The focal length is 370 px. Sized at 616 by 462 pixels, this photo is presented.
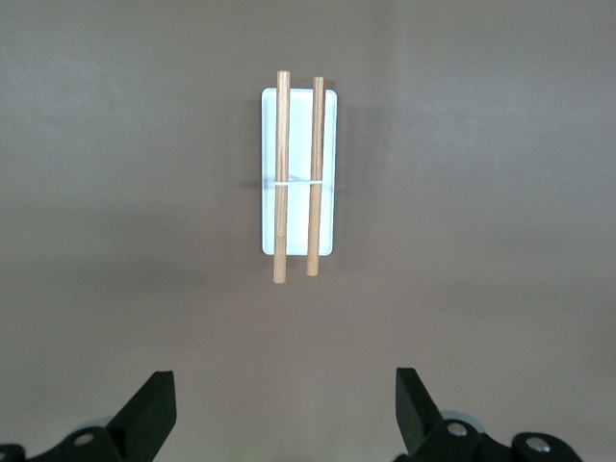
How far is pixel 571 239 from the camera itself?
0.587m

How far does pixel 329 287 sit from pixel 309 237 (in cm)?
14.4

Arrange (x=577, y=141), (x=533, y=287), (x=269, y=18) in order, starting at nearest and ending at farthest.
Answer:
(x=269, y=18), (x=577, y=141), (x=533, y=287)

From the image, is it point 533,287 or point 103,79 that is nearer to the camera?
point 103,79

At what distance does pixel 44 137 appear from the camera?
0.528m

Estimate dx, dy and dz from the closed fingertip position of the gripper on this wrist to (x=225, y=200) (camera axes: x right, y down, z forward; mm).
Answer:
(-117, -114, 392)

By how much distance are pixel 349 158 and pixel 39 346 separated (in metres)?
0.573

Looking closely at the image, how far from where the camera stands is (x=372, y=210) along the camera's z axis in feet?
1.859

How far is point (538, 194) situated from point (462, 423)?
22.25 inches

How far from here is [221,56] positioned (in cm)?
51.5

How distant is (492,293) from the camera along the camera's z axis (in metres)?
0.601

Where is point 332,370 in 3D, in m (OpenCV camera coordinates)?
(0.036, 0.225, 0.619)

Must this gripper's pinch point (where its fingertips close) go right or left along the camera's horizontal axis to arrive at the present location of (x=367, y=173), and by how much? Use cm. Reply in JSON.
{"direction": "right", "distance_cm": 9.4}

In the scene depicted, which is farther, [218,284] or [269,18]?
[218,284]

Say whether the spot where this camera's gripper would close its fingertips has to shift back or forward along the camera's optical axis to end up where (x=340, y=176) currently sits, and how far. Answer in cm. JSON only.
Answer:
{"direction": "forward", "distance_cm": 39.1}

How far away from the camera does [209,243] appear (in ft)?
1.866

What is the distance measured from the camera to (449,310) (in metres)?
0.605

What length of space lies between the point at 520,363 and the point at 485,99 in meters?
0.437

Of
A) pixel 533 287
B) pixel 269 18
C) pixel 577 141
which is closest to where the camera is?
pixel 269 18

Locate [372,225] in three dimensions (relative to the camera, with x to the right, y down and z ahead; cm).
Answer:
(9.3, -1.4, 57.2)

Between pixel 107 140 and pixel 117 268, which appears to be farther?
pixel 117 268

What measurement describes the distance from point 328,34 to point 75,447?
0.541 m

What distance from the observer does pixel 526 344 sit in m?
0.622

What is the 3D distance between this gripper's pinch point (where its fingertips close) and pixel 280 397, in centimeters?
51.1

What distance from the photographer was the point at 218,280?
0.581 metres

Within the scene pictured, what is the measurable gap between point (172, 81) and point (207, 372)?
45.3 centimetres

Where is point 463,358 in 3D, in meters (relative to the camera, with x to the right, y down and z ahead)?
(0.256, 0.208, 0.623)
